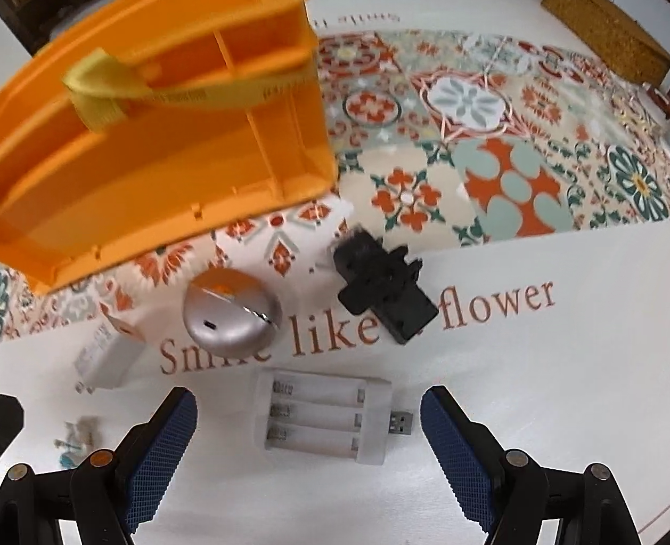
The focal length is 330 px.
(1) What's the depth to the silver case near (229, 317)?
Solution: 172 millimeters
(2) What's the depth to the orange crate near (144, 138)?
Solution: 143 millimeters
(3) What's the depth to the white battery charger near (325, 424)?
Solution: 170 millimeters
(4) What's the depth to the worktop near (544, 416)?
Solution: 165 millimeters
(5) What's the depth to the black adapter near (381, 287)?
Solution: 156 millimeters
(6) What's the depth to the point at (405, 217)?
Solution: 219 millimeters
